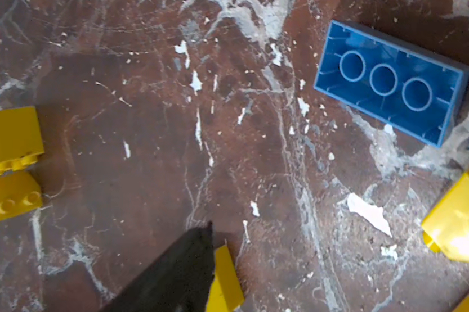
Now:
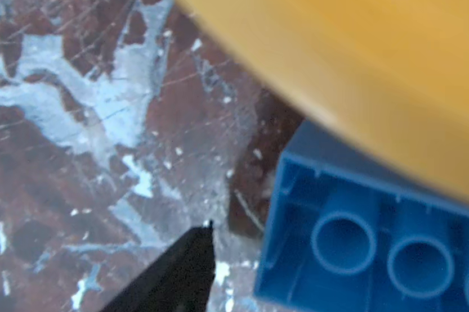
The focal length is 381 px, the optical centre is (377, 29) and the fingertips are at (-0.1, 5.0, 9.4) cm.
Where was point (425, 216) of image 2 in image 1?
[387, 53]
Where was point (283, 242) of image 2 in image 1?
[329, 68]
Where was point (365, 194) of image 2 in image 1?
[362, 41]
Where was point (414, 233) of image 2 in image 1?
[381, 61]
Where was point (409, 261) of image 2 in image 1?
[379, 76]
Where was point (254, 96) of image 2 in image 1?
[329, 15]
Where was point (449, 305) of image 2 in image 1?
[396, 103]
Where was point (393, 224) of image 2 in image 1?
[373, 58]
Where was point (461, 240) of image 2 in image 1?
[401, 65]
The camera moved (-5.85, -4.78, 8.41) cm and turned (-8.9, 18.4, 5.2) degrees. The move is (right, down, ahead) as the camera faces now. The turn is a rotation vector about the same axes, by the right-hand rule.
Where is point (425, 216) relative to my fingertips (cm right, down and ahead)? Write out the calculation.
Match in image 1: (387, 53)
Lens distortion: small
With the camera's turn undone = (387, 53) rotated by (8.9, -18.4, -5.2) degrees = (261, -2)
Disparity in y = -2 − 216 = -218 px
Pixels from centre = -2 − 29 = -31 px
Depth = (focal length × move down − pixels from centre × move ahead) / disparity = (381 × (-4.78) − (-31) × 8.41) / (-218) = (-1821.18 − (-260.71)) / (-218) = -1560.47 / (-218) = 7.2 cm
Right of the camera ≈ 0.9 cm
Down from the camera ≈ 3.3 cm
Offset = (right, down, depth) − fingertips = (0.9, 3.3, 7.2) − (-0.1, 5.0, 9.4) = (1.0, -1.7, -2.2) cm
Between the fingers? no
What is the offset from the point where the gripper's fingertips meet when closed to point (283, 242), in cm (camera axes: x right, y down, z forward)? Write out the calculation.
Match in image 1: (329, 68)
Lens distortion: small
With the camera's turn undone = (329, 68) rotated by (8.9, -18.4, -5.2) degrees = (197, 20)
Disparity in y = 20 − 242 = -222 px
Pixels from centre = 20 − 29 = -9 px
Depth = (focal length × move down − pixels from centre × move ahead) / disparity = (381 × (-4.78) − (-9) × 8.41) / (-222) = (-1821.18 − (-75.69)) / (-222) = -1745.49 / (-222) = 7.9 cm
Right of the camera ≈ -1.9 cm
Down from the camera ≈ 4.1 cm
Offset = (right, down, depth) − fingertips = (-1.9, 4.1, 7.9) − (-0.1, 5.0, 9.4) = (-1.8, -0.9, -1.5) cm
Between the fingers? maybe
